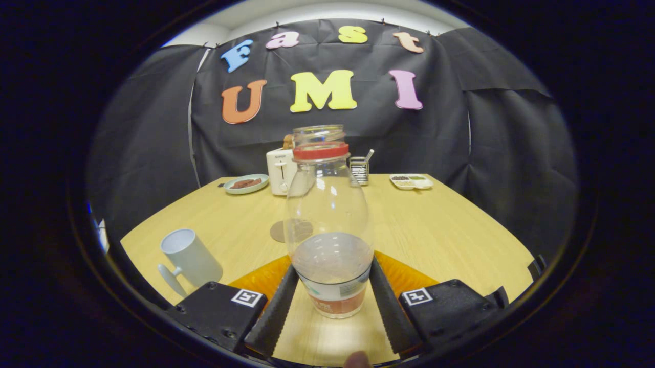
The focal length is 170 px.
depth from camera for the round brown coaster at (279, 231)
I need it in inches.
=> I'd estimate 13.2 inches.
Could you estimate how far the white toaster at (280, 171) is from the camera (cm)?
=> It's roughly 49.2 centimeters from the lens.
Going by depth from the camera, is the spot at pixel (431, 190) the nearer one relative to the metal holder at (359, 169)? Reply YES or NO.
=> YES
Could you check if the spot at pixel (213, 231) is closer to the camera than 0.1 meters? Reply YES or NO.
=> NO
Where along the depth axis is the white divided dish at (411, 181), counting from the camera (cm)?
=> Depth: 54.5 centimeters.
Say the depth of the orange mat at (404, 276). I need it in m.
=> Depth: 0.093 meters.
